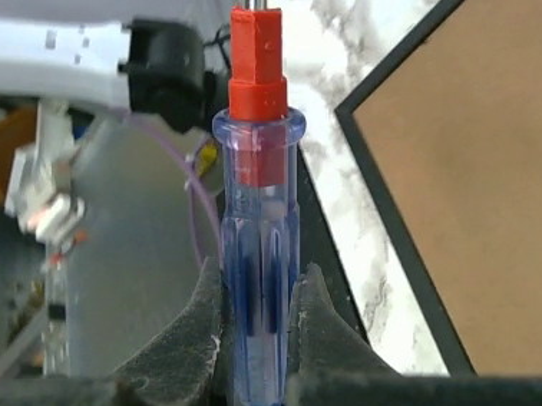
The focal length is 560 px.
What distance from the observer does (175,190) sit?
0.702 metres

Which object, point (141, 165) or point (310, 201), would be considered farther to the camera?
point (141, 165)

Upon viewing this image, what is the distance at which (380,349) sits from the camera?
1.317 ft

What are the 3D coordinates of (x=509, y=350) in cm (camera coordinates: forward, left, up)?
(31.6, -13.8, -8.5)

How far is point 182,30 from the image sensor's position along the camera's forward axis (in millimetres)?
525

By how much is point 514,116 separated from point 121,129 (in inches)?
26.44

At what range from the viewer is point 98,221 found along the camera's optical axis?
2.859 feet

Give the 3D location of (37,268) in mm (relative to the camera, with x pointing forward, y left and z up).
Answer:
(2434, 985, -279)

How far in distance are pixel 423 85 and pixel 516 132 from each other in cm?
9.3

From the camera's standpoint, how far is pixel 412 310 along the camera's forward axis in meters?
0.389

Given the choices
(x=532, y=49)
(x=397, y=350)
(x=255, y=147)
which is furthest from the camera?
(x=397, y=350)

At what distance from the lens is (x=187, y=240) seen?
64.8 centimetres

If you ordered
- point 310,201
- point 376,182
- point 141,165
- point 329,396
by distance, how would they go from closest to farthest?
point 329,396 < point 376,182 < point 310,201 < point 141,165

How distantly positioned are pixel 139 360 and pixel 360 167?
37.8 centimetres

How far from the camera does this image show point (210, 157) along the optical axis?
2.157 ft

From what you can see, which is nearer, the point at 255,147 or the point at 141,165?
the point at 255,147

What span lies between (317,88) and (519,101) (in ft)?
0.732

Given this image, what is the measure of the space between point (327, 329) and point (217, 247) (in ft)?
1.662

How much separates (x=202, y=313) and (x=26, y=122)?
98.24 inches

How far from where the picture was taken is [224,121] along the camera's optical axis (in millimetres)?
122

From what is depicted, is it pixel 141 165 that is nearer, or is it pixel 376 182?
pixel 376 182

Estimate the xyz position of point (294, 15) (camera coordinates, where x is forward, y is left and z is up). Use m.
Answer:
(0.601, -0.026, 0.202)

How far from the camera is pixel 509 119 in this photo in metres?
0.355
